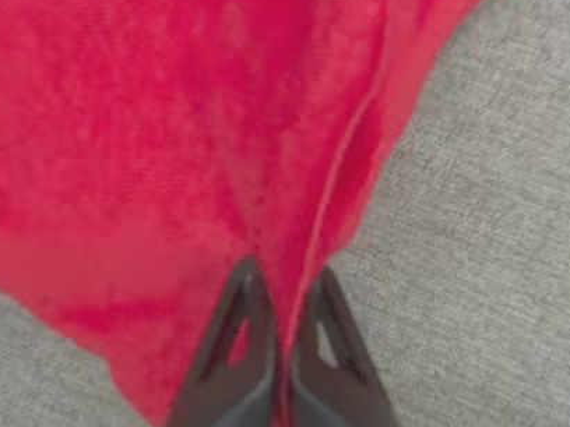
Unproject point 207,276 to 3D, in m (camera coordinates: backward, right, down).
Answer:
(-0.135, -0.016, 0.013)

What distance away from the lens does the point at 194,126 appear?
0.452 ft

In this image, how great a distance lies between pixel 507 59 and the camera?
141 mm

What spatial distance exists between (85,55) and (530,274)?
10.1 centimetres

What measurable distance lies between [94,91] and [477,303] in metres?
0.089

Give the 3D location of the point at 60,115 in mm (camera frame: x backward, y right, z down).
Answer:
(-142, -47, -21)

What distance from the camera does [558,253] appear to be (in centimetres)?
13.9

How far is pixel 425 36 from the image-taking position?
0.425 ft

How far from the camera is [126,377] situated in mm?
138

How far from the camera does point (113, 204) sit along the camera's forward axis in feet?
0.459

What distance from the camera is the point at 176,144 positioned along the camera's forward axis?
0.455 feet

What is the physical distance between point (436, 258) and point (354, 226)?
0.025m

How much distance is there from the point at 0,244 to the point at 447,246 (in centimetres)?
9.3

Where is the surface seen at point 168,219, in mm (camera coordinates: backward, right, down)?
(-138, -24, 1)

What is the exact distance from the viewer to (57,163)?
5.58 inches

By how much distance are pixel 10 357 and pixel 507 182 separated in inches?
4.46

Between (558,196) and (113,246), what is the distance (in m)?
0.090

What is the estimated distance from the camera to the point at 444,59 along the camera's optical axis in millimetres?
142
